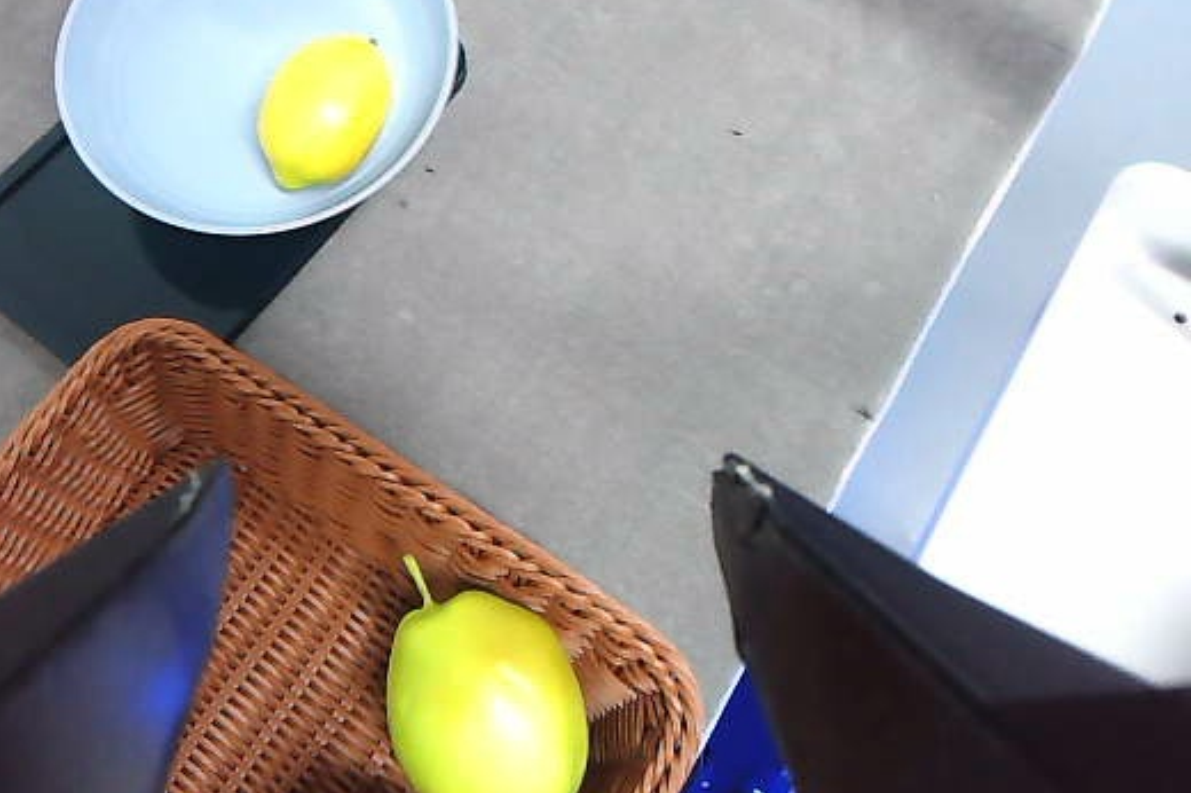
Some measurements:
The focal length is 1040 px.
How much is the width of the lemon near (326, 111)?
7.2 cm
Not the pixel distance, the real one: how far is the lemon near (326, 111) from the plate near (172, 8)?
15.2 cm
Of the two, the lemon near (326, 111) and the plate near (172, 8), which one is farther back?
The plate
